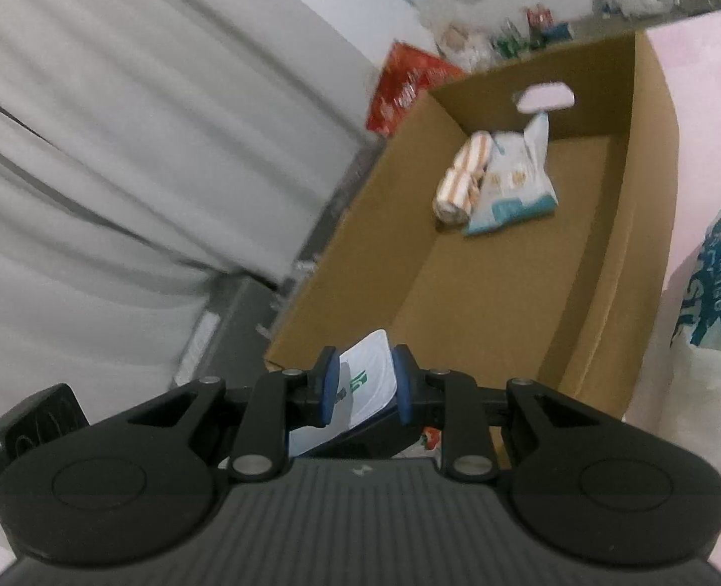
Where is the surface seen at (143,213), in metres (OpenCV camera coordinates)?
(-0.873, -0.306, 1.294)

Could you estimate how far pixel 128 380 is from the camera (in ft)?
5.06

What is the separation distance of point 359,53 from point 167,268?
1.23 meters

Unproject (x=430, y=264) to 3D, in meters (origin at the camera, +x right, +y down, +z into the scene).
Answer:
(0.087, -0.035, 0.461)

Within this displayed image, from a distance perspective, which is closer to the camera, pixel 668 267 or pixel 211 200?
pixel 668 267

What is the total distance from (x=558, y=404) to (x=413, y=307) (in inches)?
14.91

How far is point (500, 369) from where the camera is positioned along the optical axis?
338 mm

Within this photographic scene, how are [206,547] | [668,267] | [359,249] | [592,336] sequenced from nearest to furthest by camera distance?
[206,547]
[592,336]
[668,267]
[359,249]

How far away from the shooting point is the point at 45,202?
103.9 cm

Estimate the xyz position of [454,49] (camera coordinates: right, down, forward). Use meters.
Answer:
(0.436, -1.114, 1.424)

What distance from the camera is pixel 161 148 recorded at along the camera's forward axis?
4.137ft

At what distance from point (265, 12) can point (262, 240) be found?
100.6cm

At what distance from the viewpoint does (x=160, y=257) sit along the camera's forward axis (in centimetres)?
147.4

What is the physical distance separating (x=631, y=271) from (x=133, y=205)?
5.081 ft

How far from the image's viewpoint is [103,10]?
930 mm

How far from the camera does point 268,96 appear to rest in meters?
1.45

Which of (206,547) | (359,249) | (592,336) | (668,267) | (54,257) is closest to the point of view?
(206,547)

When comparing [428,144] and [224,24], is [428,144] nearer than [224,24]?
Yes

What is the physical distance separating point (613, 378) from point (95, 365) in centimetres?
190.2

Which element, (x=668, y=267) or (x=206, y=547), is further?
(x=668, y=267)

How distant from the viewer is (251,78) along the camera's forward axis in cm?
139.2

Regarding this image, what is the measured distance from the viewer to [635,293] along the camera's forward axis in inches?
7.46

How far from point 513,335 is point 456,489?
0.32 m
